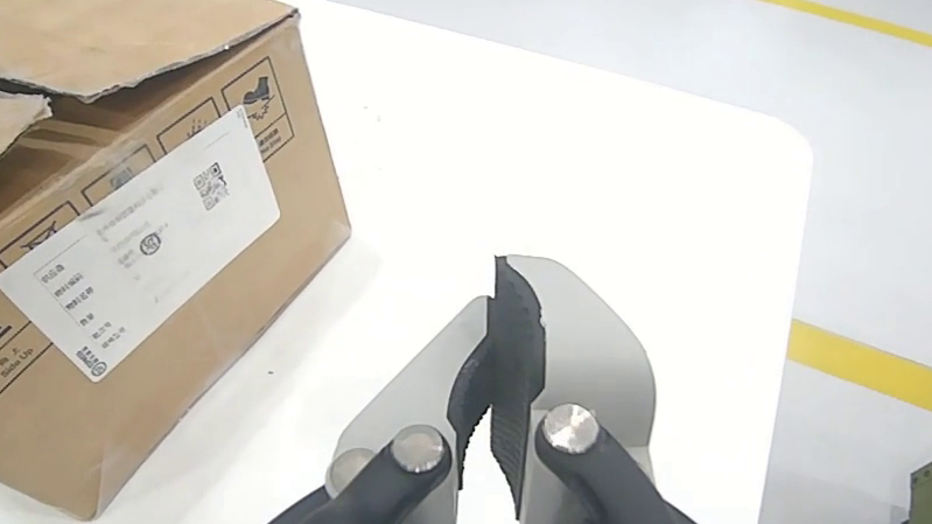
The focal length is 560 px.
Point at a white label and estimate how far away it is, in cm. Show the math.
Position in the image: (137, 238)
Opposite edges: (41, 333), (264, 166)
Size in pixels = √((264 - 41)² + (333 - 166)²) = 279 px
Actual size ≈ 12.9 cm
Depth = focal length × actual size / size in pixels = 560 × 12.9 / 279 = 25.9 cm
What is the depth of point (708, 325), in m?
0.374
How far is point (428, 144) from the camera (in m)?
0.472
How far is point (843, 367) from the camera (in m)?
1.088
